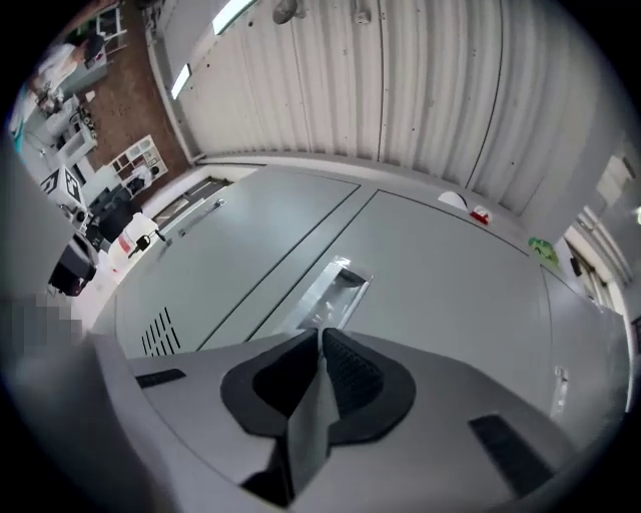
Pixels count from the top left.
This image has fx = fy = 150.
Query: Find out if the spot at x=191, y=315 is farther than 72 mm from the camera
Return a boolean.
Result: True
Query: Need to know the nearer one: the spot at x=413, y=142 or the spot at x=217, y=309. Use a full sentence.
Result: Depth-wise, of the spot at x=413, y=142 and the spot at x=217, y=309, the nearer is the spot at x=217, y=309.
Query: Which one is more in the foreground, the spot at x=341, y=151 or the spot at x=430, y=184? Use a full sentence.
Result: Of the spot at x=430, y=184 and the spot at x=341, y=151, the one nearer the lens is the spot at x=430, y=184.
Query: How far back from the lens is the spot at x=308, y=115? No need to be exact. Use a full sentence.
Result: The spot at x=308, y=115 is at a depth of 1116 mm.
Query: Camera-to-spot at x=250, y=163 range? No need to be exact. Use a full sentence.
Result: From the viewpoint of this photo, the spot at x=250, y=163 is 1804 mm away.
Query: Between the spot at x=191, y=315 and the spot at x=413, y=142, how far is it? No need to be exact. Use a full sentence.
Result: As the crow flies, the spot at x=413, y=142 to the spot at x=191, y=315 is 1397 mm.
